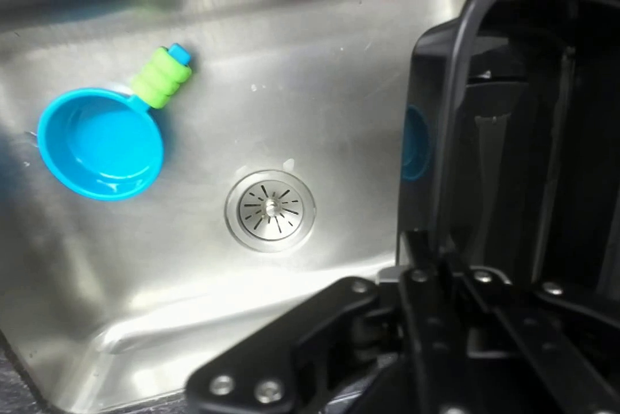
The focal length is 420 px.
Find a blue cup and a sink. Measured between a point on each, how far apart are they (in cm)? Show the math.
Blue cup: pixel (102, 144), depth ~ 46.9 cm
Sink: pixel (331, 115), depth ~ 51.1 cm
Offset in the image plane ~ 25.6 cm
Depth offset = 51.1 - 46.9 = 4.2 cm
Total distance = sqrt(offset in the image plane**2 + depth offset**2) = sqrt(25.6**2 + 4.2**2) = 25.9 cm
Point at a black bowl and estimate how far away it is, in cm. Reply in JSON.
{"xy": [552, 149], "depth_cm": 23.9}
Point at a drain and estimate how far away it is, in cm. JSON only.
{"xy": [271, 207], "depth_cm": 54.5}
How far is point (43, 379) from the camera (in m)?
0.435
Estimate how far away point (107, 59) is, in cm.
44.5
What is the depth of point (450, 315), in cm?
10.1
